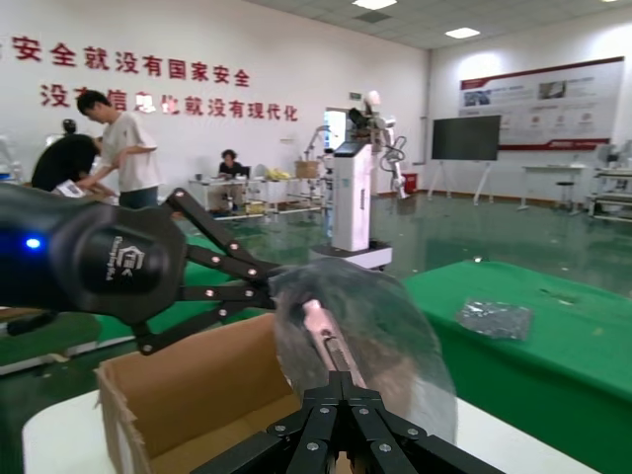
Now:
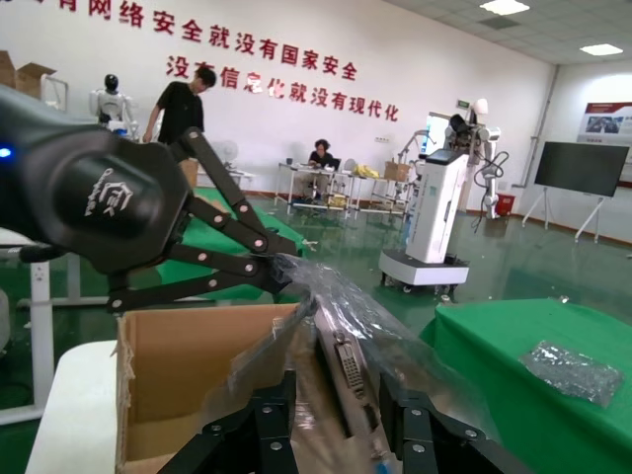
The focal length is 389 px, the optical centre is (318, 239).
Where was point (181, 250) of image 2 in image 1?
[190, 291]
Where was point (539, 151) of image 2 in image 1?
[430, 129]
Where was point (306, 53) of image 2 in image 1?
[194, 66]
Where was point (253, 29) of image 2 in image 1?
[132, 46]
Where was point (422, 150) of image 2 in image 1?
[326, 144]
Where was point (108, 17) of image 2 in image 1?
out of view
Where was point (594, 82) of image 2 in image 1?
[463, 62]
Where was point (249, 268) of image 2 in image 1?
[249, 293]
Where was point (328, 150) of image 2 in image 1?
[236, 159]
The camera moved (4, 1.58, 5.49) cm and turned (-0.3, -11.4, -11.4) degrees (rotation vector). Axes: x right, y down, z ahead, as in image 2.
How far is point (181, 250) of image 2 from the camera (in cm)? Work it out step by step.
Same point in image 1: (190, 291)
Lens distortion: small
Without the rotation = (190, 291) rotated by (0.3, 11.4, 11.4) degrees = (264, 269)
Parallax in x = 264 - 181 = 83 px
Pixels from centre = 264 - 318 = -54 px
Depth = (focal length × move right - pixels from centre × move ahead) / parallax = (389 × 4 - (-54) × 5.49) / 83 = (1556 - (-296.46)) / 83 = 1852.46 / 83 = 22.3 cm
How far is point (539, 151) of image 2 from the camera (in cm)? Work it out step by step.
Same point in image 1: (430, 129)
Lens distortion: small
Without the rotation = (430, 129) rotated by (0.3, 11.4, 11.4) degrees = (542, 152)
Parallax in x = 542 - 539 = 3 px, too small to triangulate
Estimated depth ≈ 755.9 cm
